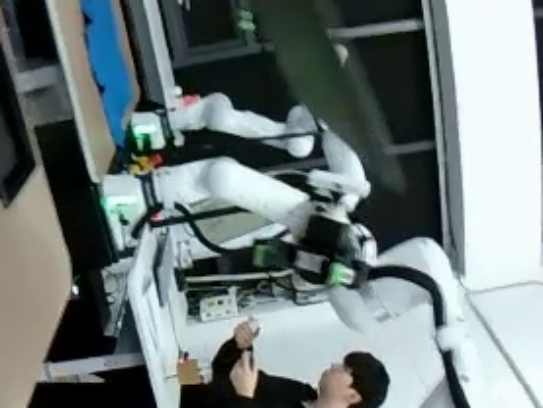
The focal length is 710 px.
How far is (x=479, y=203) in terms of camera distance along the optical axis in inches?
190.30

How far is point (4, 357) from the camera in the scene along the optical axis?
0.66m

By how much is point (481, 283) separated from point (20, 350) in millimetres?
4754

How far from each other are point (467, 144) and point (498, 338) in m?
1.29

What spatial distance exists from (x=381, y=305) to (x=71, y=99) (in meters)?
1.00

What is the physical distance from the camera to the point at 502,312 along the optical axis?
469.9 centimetres

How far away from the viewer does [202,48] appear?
15.244 feet

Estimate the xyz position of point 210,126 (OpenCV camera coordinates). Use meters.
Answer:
(-0.219, -0.287, 2.605)

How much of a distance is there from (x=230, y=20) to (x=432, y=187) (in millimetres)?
1858

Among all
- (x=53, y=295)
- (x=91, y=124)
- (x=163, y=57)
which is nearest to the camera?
(x=53, y=295)

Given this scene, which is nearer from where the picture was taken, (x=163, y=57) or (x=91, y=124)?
(x=91, y=124)

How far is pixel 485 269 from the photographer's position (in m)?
5.04

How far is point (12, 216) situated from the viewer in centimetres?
75.5

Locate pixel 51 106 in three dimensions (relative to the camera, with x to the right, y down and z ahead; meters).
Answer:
(-0.662, -0.308, 2.090)

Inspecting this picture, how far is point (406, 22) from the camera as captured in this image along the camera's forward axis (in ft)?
15.21

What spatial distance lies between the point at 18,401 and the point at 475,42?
425.2 cm

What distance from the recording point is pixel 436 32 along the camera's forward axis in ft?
14.87

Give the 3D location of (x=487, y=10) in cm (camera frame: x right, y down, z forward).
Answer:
(139.3, -125.4, 433.4)

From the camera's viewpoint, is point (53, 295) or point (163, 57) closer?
point (53, 295)

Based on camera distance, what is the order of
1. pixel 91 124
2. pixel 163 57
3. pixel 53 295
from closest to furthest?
pixel 53 295 < pixel 91 124 < pixel 163 57

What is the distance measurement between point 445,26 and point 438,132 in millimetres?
827

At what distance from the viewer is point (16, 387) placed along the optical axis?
0.67 metres
